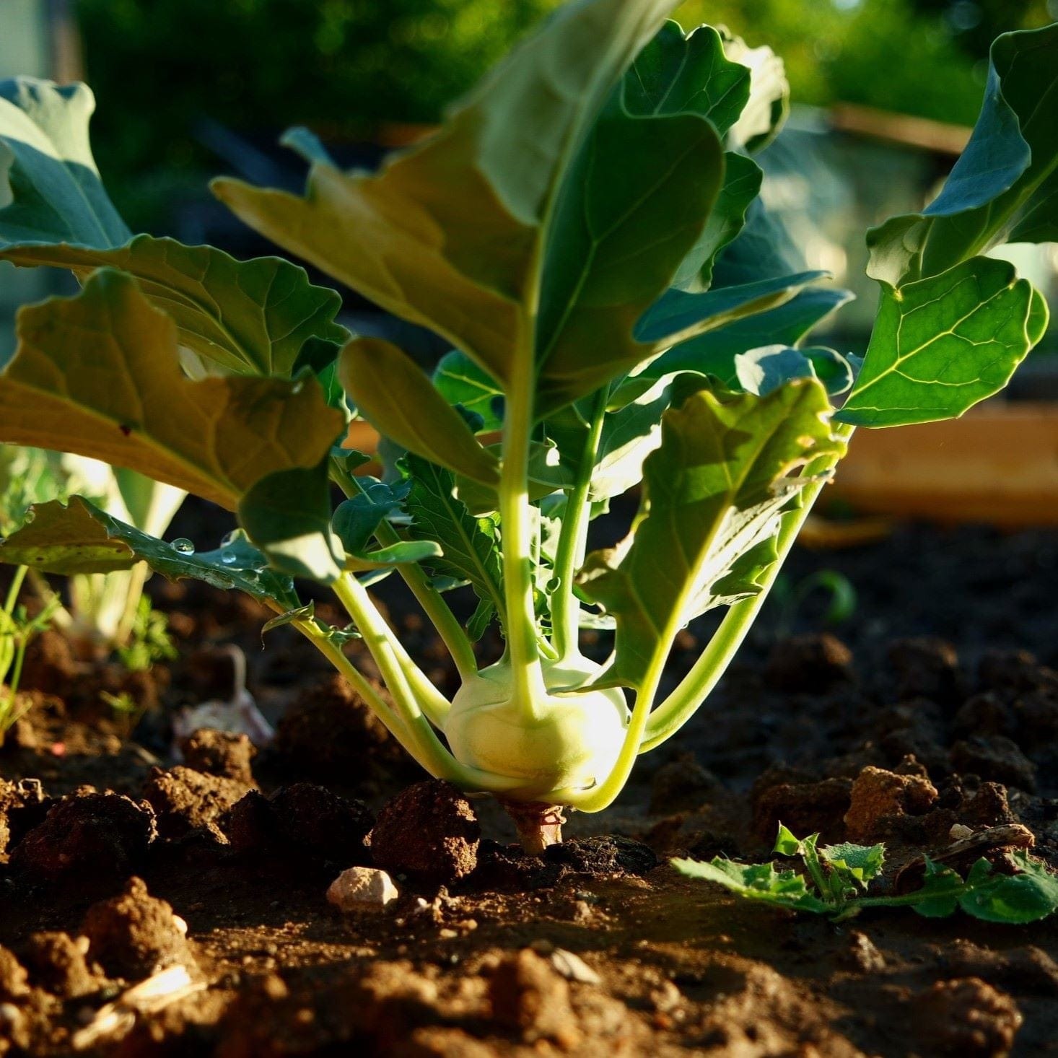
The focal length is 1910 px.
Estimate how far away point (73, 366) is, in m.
0.557
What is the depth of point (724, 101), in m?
0.653
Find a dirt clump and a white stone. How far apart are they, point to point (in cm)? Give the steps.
Dirt clump: pixel (301, 824), depth ~ 65.0 cm
White stone: pixel (362, 890), depth ~ 61.2 cm
Gap in the image plane ~ 2.9 cm
Depth gap = 65.0 - 61.2 = 3.8 cm
Distance = sqrt(gap in the image plane**2 + depth gap**2) = sqrt(2.9**2 + 3.8**2) = 4.8 cm
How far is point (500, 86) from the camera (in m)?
0.487
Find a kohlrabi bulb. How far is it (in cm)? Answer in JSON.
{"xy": [542, 730], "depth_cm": 61.0}
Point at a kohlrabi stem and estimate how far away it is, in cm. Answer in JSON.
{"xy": [519, 546], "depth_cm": 59.0}
